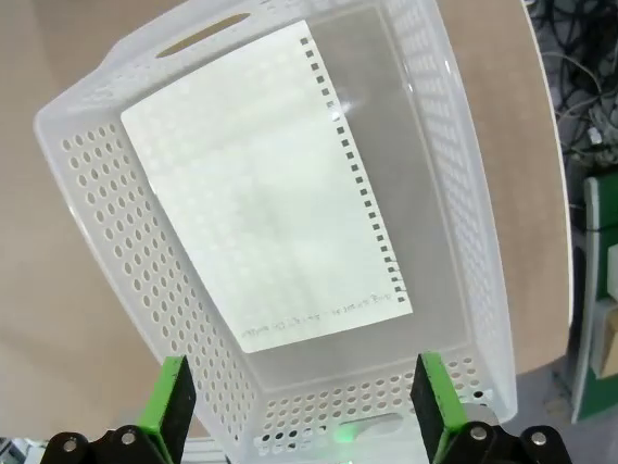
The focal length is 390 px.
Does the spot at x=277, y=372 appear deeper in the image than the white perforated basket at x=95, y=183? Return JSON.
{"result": true}
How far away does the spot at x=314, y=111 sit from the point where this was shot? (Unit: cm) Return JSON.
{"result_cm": 23.7}
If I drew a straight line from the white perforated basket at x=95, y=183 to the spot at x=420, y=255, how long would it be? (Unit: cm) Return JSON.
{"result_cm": 21.8}
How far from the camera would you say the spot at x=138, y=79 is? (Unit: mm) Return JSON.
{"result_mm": 209}
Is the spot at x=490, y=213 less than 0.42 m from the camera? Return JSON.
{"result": true}
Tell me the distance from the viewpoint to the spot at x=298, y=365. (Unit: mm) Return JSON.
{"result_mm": 313}
